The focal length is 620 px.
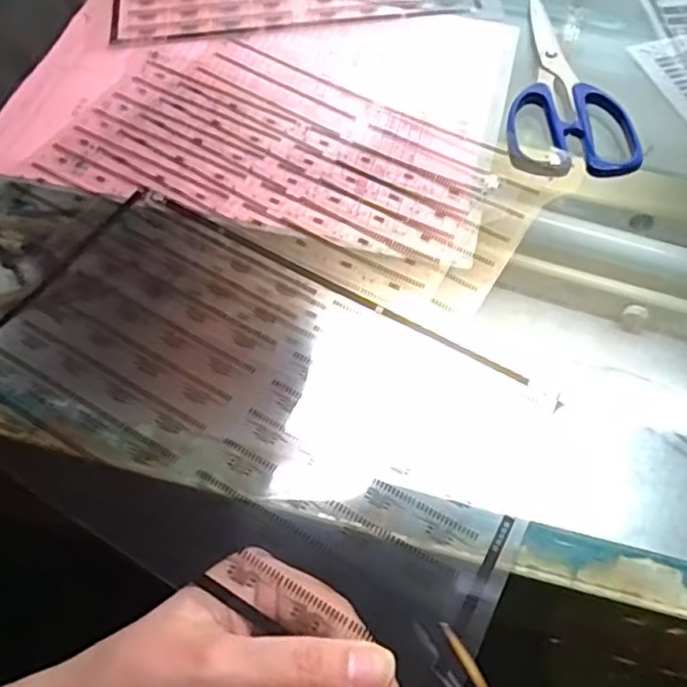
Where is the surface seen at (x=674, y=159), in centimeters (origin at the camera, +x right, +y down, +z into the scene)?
(31.3, -17.4, 55.4)

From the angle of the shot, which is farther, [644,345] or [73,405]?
[644,345]

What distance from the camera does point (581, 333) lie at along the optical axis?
500 millimetres

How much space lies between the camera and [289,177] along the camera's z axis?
1.178 feet

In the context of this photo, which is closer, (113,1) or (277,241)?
(277,241)

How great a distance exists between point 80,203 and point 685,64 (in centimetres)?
39.7

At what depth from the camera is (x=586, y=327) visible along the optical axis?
19.64 inches

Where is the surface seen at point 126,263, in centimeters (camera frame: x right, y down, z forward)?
(-11.2, -4.3, 33.2)

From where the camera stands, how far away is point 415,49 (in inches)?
16.23

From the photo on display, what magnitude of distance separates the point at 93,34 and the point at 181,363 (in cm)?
26.9

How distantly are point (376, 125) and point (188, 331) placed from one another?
17.5 centimetres

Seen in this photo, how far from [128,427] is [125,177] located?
0.500 ft

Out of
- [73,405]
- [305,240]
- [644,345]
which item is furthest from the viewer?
[644,345]

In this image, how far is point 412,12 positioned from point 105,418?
34.0 cm

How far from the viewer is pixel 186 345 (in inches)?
12.07

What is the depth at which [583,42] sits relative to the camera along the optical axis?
69.9 centimetres

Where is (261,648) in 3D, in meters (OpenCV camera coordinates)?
(-0.026, 0.100, 0.213)

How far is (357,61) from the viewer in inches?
16.15

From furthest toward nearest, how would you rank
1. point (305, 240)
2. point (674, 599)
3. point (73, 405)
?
point (305, 240)
point (73, 405)
point (674, 599)

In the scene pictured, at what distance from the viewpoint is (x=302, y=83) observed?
1.309 feet

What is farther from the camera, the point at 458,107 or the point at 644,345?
the point at 644,345

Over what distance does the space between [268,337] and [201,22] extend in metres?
0.258

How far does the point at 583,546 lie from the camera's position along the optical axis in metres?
0.261
